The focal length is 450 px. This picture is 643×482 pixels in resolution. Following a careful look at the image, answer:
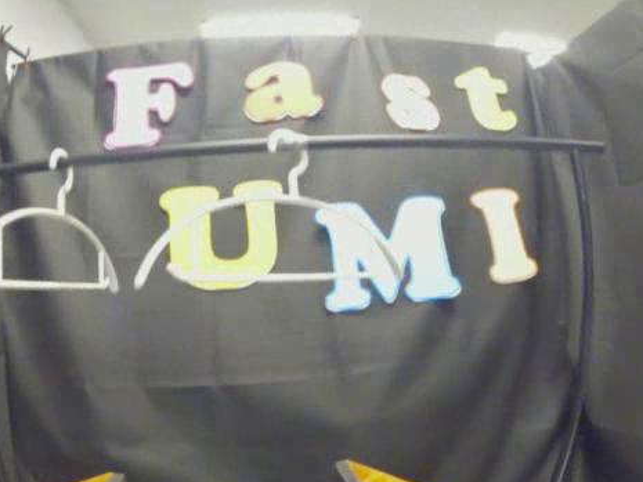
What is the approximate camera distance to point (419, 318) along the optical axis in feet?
3.362

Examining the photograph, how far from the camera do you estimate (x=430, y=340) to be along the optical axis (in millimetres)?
1013

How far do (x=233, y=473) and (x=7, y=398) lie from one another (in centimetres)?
61.3

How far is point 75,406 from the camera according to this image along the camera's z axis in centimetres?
86.3

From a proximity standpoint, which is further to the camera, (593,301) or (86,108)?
(86,108)

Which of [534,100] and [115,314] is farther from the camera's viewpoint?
[534,100]

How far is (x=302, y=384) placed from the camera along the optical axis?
3.127 feet

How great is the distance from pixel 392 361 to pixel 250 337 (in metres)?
0.335

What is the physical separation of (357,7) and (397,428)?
2823mm

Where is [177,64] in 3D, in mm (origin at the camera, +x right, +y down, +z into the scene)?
(-416, -628, 1212)

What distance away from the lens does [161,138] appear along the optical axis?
1.159m

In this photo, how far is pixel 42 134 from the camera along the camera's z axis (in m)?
1.118

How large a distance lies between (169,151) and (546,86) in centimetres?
122.1

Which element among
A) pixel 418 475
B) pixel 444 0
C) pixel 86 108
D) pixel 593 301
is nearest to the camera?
pixel 593 301

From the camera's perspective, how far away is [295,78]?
1225 mm

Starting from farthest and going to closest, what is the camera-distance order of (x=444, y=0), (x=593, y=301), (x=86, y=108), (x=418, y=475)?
(x=444, y=0) → (x=86, y=108) → (x=418, y=475) → (x=593, y=301)

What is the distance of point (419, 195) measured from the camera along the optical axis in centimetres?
111.6

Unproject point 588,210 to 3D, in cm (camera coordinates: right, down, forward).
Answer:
(34.4, -4.3, 48.7)

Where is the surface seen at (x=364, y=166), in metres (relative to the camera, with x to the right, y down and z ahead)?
(0.118, -0.220, 1.149)

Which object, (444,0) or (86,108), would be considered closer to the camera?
(86,108)

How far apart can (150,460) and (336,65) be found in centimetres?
131.7

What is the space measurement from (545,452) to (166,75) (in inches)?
64.68

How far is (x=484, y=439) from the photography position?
97.9cm
